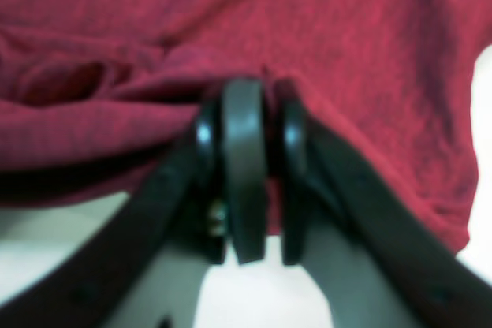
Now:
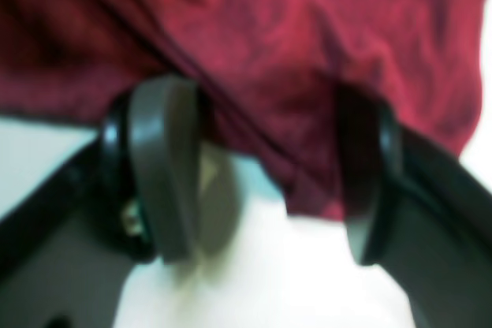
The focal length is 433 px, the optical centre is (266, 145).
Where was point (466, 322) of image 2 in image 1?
on the gripper
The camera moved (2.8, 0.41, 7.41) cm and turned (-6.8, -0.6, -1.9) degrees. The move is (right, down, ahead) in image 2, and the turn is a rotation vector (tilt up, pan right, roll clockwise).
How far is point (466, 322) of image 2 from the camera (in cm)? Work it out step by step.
Same point in image 1: it moves with the camera, so can't triangulate
Depth: about 6.7 cm
